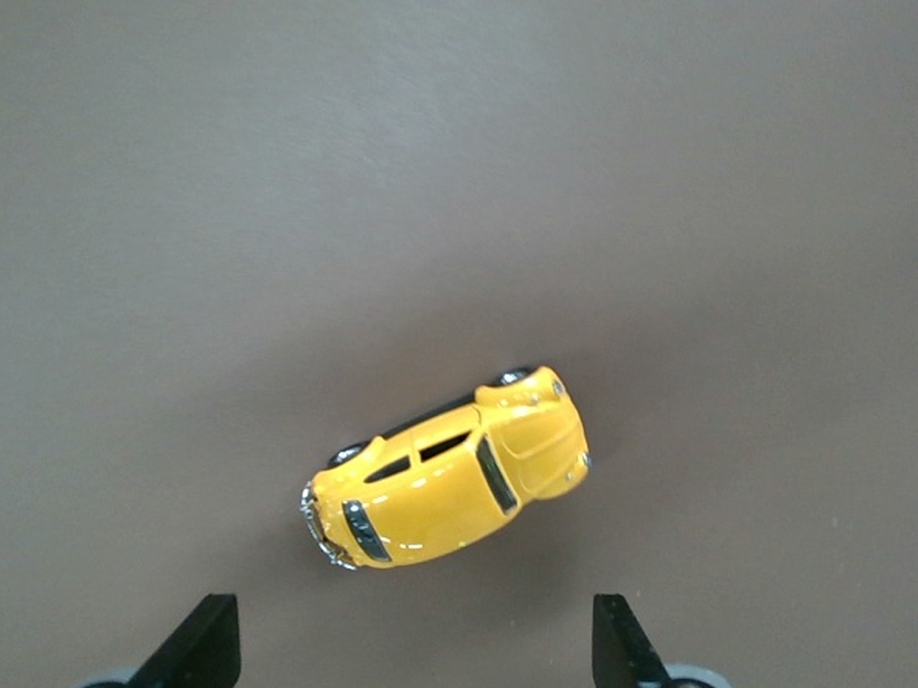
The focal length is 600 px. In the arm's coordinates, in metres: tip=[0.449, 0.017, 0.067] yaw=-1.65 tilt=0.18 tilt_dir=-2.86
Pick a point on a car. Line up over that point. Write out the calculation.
Car: at (407, 496)
Where the gripper would land: (416, 525)
Gap right in the image: about -0.003 m
Gap up in the image: about 0.011 m
Image right, in the arm's axes = (cos(yaw), sin(yaw)) = (cos(-1.65), sin(-1.65)) = (-0.079, -0.997)
Image up, in the arm's axes = (-sin(yaw), cos(yaw)) = (0.997, -0.079)
Move = gap right * image right + gap up * image up = -0.003 * (-0.079, -0.997) + 0.011 * (0.997, -0.079) = (0.011, 0.002) m
New position = tip + move = (0.449, 0.017) + (0.011, 0.002) = (0.460, 0.019) m
Length of the move = sqrt(0.011^2 + 0.002^2) = 0.011 m
Already lined up (within 0.02 m)? 0.011 < 0.02, so yes
